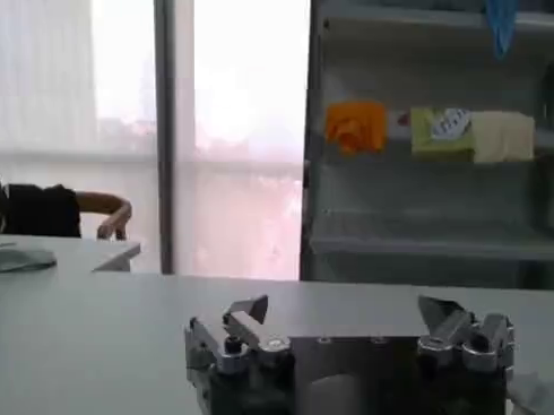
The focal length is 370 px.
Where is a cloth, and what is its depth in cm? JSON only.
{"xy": [355, 118], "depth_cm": 112.1}
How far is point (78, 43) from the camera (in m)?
1.708
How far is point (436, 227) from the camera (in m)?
1.399
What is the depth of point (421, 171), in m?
1.534
